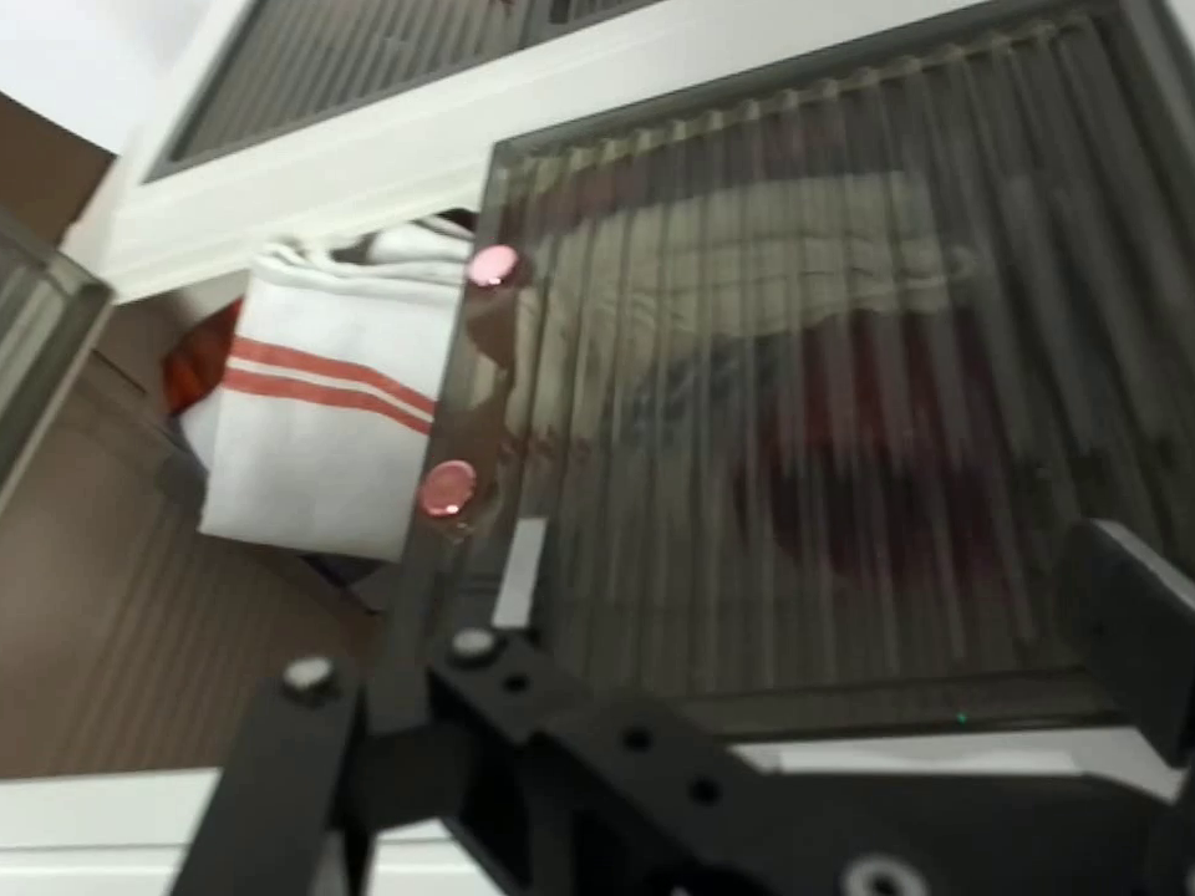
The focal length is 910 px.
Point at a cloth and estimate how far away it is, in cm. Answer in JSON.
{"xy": [315, 412], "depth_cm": 41.3}
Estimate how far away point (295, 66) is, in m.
0.439
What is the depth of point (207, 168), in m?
0.405
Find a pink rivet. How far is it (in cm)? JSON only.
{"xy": [448, 487], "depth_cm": 24.3}
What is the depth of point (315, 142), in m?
0.378
